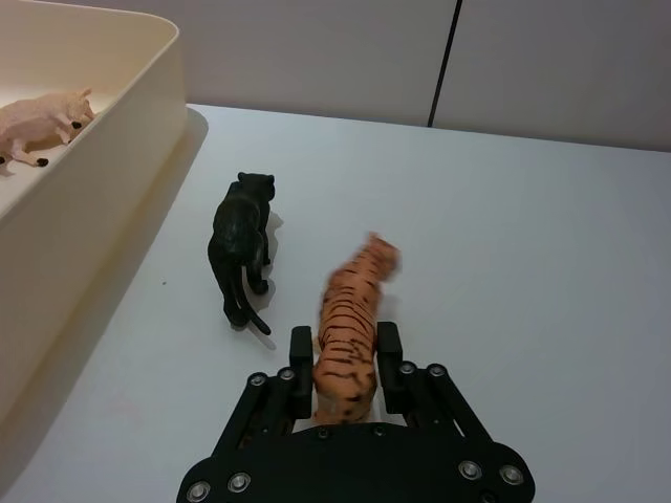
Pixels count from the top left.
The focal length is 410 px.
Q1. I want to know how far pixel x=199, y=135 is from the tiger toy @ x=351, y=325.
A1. Approx. 0.250 metres.

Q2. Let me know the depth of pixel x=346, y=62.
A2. Approx. 0.362 metres.

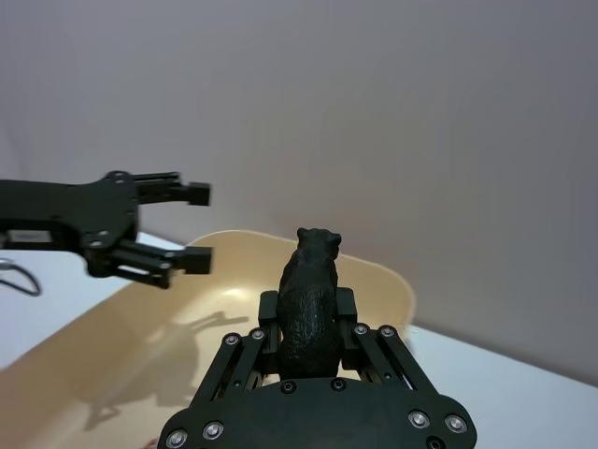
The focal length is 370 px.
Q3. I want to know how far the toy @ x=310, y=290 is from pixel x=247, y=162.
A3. Approx. 0.287 metres.

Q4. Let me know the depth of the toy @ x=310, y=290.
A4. Approx. 0.160 metres.

